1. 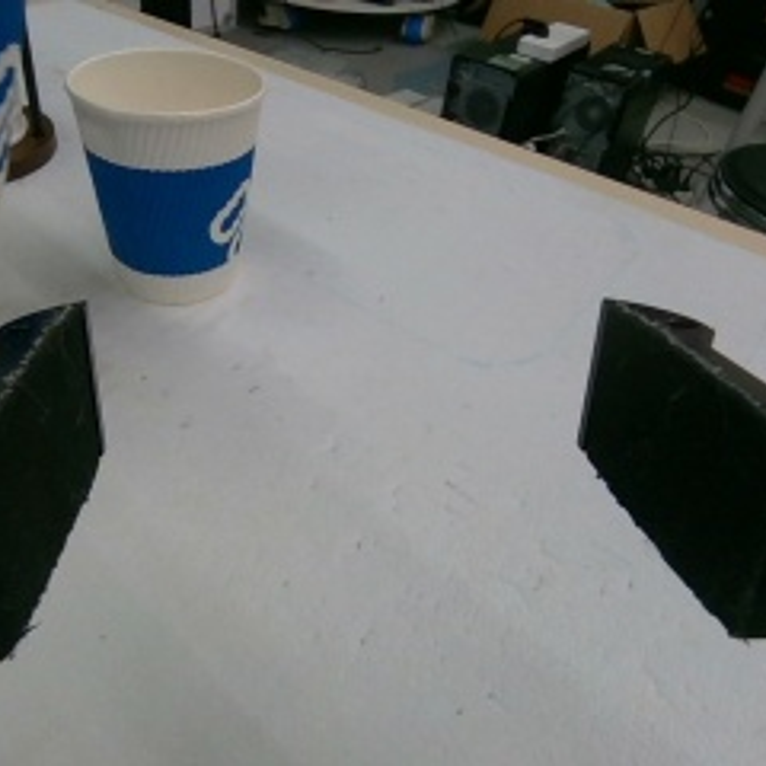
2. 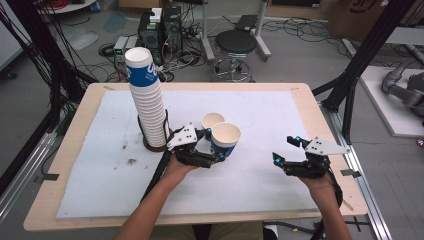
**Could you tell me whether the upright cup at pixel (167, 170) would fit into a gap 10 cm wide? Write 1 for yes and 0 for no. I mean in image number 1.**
1

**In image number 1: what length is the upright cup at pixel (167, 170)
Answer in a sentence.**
The object referred to as the upright cup at pixel (167, 170) is roughly 11.0 cm long.

